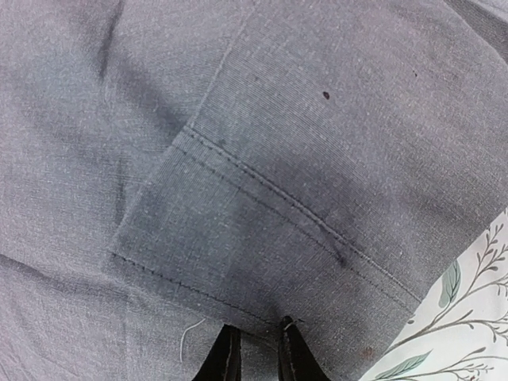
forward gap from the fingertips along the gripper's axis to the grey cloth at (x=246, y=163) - 0.030 m
